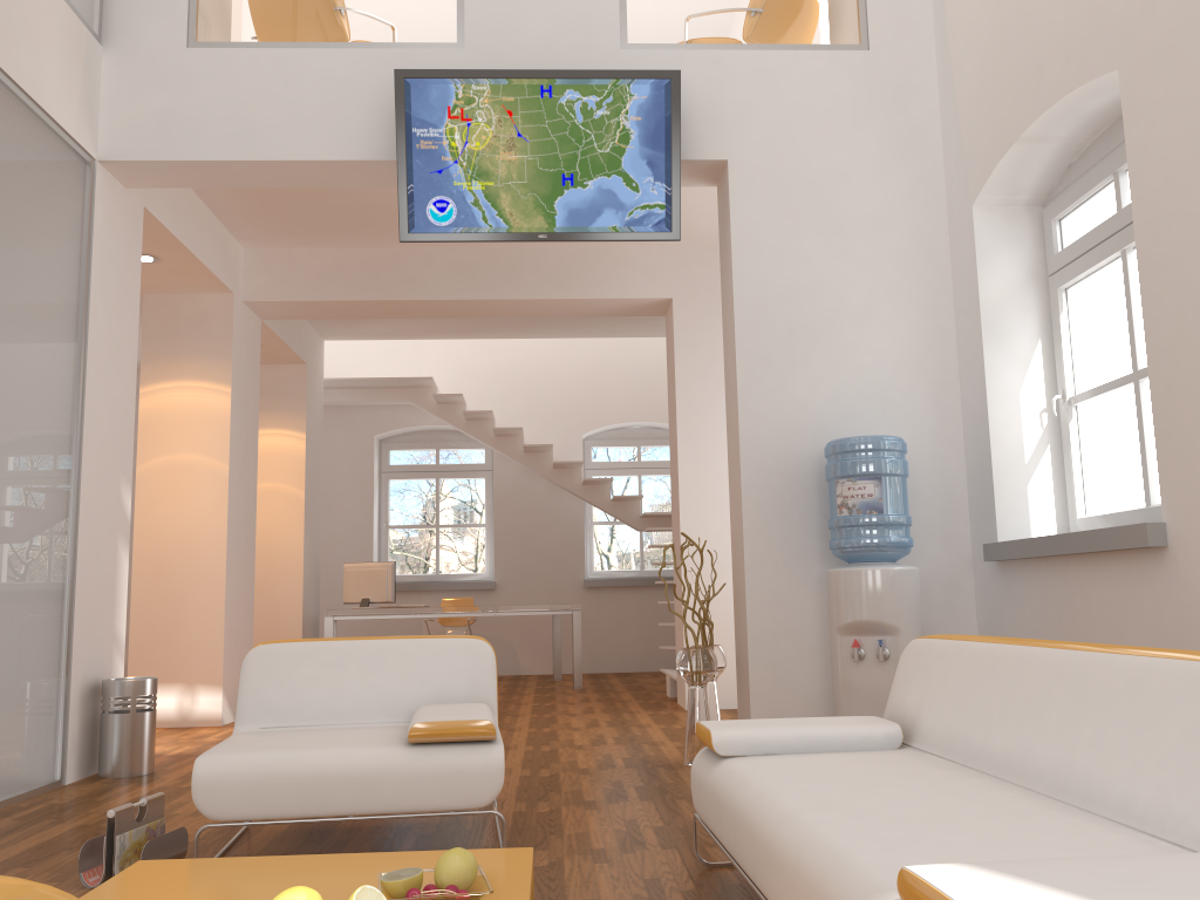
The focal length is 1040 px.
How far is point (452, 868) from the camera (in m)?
2.21
